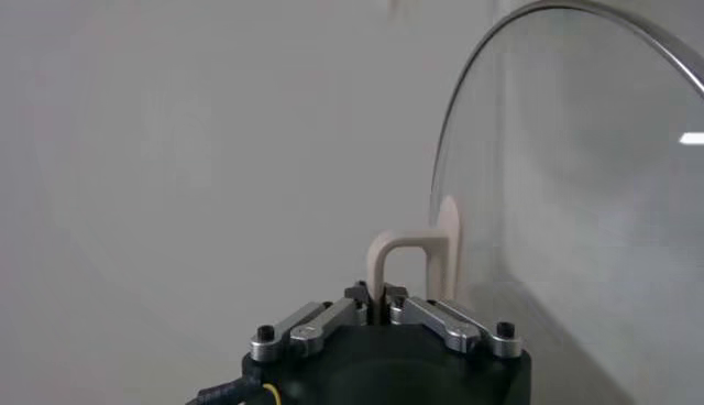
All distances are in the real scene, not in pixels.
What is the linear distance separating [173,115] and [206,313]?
1.158 ft

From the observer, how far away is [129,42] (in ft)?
1.804

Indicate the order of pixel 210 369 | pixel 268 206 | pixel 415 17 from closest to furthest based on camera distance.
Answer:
1. pixel 415 17
2. pixel 268 206
3. pixel 210 369

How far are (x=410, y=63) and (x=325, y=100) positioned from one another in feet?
0.479

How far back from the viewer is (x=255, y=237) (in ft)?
2.055

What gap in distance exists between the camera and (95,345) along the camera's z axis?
26.36 inches

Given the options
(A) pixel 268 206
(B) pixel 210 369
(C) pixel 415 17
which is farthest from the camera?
(B) pixel 210 369

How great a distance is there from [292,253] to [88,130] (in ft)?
1.266

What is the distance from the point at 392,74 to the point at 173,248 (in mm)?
474

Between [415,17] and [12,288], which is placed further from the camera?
[12,288]

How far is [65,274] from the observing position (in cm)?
63.8

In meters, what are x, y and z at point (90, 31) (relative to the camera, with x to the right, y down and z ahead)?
(-0.405, -0.266, 0.547)

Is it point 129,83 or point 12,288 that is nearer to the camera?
point 129,83

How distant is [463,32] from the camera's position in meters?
0.552

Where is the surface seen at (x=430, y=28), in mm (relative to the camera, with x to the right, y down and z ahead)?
(115, -272, 551)

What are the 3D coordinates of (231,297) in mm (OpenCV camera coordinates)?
(-225, 166, 654)

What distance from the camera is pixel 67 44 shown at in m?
0.551

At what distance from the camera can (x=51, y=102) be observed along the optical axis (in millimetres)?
570

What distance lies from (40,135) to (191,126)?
0.816 feet

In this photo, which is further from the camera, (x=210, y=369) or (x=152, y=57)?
(x=210, y=369)

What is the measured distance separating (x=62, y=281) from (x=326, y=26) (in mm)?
637

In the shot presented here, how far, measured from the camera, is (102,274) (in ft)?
2.096

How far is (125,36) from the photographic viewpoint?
548 mm
